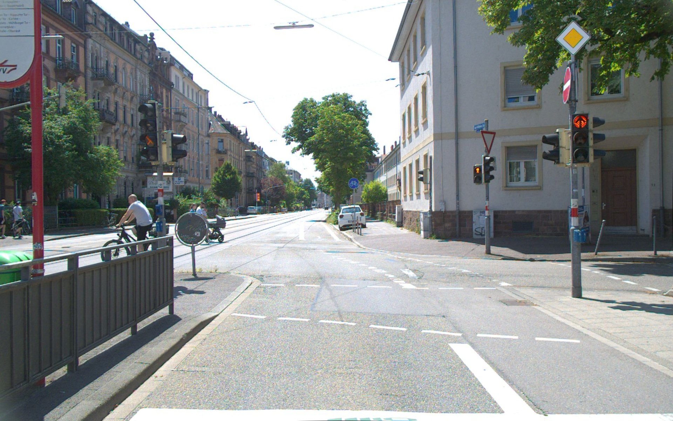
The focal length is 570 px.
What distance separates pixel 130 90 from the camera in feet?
199

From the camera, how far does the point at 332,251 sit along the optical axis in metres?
19.9

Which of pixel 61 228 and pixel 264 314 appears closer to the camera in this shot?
pixel 264 314

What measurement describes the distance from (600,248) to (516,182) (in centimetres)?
546

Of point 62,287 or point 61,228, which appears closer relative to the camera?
point 62,287

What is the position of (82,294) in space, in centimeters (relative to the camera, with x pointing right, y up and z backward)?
(-226, -73, -492)

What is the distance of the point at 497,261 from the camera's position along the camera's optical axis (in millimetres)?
15501

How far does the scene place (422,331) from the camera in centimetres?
717

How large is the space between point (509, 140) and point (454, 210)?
3.40 metres

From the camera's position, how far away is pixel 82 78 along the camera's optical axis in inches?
1945

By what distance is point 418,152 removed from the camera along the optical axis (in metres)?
27.9

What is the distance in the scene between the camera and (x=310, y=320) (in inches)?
299

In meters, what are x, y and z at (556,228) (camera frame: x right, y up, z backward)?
(8.21, -0.79, -21.65)

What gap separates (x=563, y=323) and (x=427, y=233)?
16.2 m

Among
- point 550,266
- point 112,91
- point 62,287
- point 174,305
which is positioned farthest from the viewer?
point 112,91

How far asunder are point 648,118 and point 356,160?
33725 millimetres

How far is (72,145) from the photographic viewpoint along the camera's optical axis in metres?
35.6

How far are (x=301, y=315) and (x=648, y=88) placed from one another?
17652 millimetres

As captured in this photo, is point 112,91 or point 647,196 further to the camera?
point 112,91

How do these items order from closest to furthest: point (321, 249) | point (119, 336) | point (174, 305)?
point (119, 336)
point (174, 305)
point (321, 249)

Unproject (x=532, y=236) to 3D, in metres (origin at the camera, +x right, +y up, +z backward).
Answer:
(7.32, -1.07, -21.74)

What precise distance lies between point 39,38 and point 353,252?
618 inches

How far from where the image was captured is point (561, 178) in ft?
70.8
